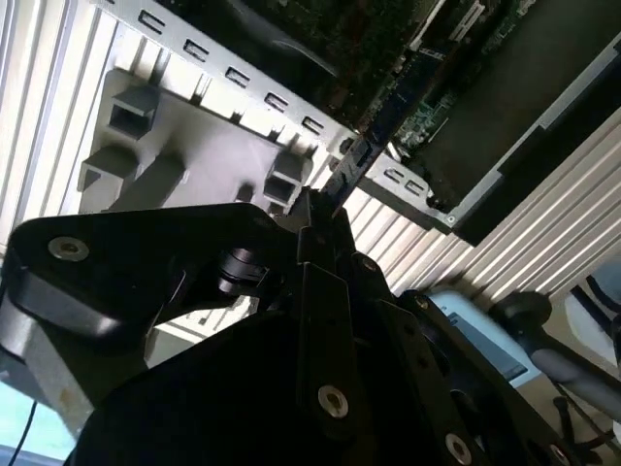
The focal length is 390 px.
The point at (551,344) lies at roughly 44.0 cm from the camera.
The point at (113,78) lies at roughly 34.5 cm from the camera.
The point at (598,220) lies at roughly 42.8 cm from the camera.
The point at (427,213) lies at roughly 22.9 cm from the camera.
